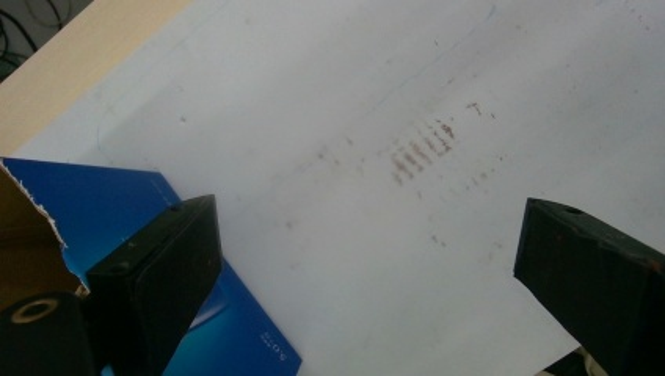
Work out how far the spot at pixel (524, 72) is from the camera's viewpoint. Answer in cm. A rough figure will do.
I'd estimate 34 centimetres.
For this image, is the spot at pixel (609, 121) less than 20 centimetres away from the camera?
nope
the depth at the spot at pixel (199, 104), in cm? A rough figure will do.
35 centimetres or so.
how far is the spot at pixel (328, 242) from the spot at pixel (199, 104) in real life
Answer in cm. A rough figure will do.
approx 19 centimetres
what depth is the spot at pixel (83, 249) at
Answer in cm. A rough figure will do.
20 centimetres or so.
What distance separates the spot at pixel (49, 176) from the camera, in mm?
Its depth is about 216 millimetres.
